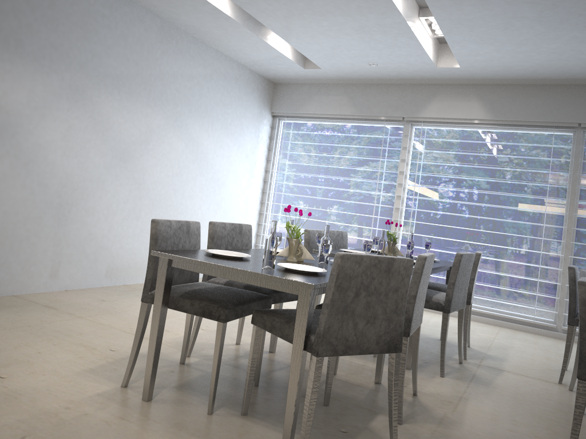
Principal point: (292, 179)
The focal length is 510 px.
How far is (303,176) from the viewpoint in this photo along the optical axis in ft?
21.3

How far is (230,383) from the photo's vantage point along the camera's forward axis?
249 centimetres

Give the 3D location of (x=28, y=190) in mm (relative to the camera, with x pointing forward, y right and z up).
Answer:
(3708, -1936, -76)

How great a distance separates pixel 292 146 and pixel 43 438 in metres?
5.13

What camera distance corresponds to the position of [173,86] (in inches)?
195

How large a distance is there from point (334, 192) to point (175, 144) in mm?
2135

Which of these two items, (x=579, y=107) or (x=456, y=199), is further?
(x=456, y=199)

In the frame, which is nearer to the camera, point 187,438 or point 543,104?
point 187,438

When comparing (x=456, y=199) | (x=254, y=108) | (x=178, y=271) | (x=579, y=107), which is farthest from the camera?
(x=254, y=108)

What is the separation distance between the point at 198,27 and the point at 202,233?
2185 mm

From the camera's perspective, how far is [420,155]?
230 inches

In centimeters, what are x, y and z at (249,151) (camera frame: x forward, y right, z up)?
(626, -54, 35)

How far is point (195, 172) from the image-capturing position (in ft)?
17.7

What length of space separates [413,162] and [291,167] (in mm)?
1589

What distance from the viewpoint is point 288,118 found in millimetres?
6627

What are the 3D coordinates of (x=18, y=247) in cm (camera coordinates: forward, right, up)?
(367, -200, -49)

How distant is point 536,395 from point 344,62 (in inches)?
140

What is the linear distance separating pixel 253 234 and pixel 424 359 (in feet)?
11.3

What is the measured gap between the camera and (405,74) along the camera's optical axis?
5482mm

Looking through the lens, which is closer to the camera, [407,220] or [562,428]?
[562,428]

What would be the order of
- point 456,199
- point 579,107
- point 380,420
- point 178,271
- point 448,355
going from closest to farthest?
point 380,420
point 178,271
point 448,355
point 579,107
point 456,199

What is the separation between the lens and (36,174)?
12.3ft

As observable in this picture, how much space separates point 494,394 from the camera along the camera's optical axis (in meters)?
2.88
